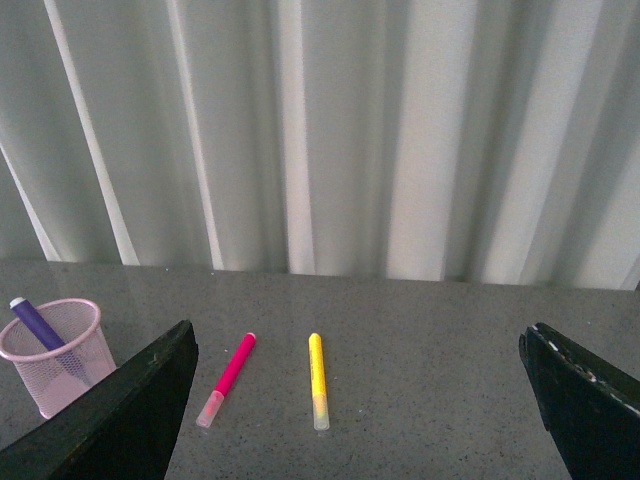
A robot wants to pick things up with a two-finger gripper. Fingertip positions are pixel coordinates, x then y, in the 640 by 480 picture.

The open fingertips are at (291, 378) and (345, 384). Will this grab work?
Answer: Yes

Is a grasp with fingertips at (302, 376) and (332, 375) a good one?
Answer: Yes

